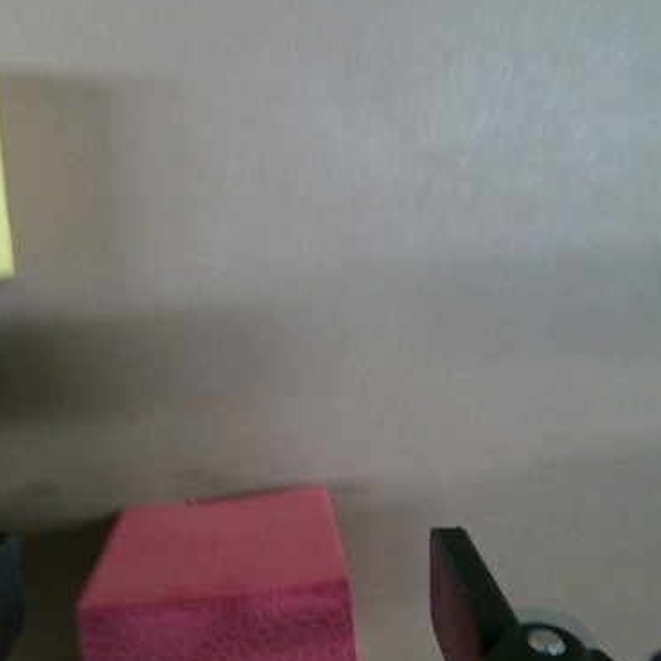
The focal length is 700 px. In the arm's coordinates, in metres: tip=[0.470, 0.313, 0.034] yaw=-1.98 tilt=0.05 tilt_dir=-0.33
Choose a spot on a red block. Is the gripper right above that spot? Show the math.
Red block: at (216, 599)
Spot straight below the gripper: (227, 538)
Offset right in the image: about -0.002 m
Offset up in the image: about -0.004 m
Image right, in the arm's axes = (cos(yaw), sin(yaw)) = (cos(-1.98), sin(-1.98)) = (-0.398, -0.917)
Image up, in the arm's axes = (-sin(yaw), cos(yaw)) = (0.917, -0.398)
Move = offset right * image right + offset up * image up = -0.002 * (-0.398, -0.917) + (-0.004) * (0.917, -0.398) = (-0.003, 0.003) m
New position = tip + move = (0.470, 0.313) + (-0.003, 0.003) = (0.467, 0.316) m
Length of the move = sqrt((-0.003)^2 + 0.003^2) = 0.004 m
Lined up (within 0.02 m)? 0.004 < 0.02, so yes
